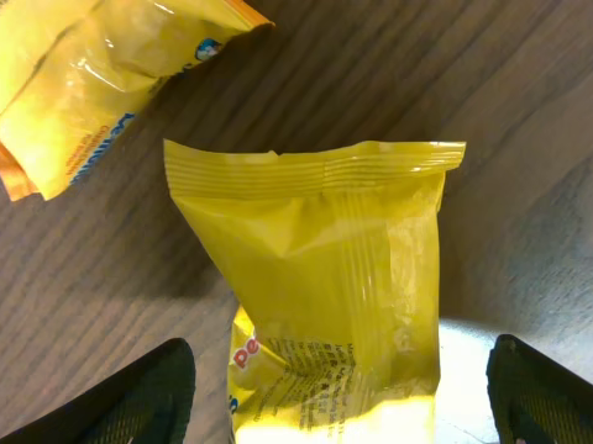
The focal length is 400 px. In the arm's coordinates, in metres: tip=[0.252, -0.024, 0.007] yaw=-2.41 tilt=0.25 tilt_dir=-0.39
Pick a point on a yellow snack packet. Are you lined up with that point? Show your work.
Yellow snack packet: at (61, 65)
Going straight down, the gripper lands at: (337, 367)
Gap right in the image ≈ -0.057 m
Gap up in the image ≈ 0.068 m
Image right, in the arm's axes = (cos(yaw), sin(yaw)) = (cos(-2.41), sin(-2.41)) = (-0.744, -0.668)
Image up, in the arm's axes = (-sin(yaw), cos(yaw)) = (0.668, -0.744)
Move = gap right * image right + gap up * image up = -0.057 * (-0.744, -0.668) + 0.068 * (0.668, -0.744) = (0.088, -0.013) m
Goal = tip + move = (0.252, -0.024) + (0.088, -0.013) = (0.340, -0.037) m
Length of the move = sqrt(0.088^2 + (-0.013)^2) = 0.089 m
Lined up (within 0.02 m)? 0.089 >= 0.02, so no
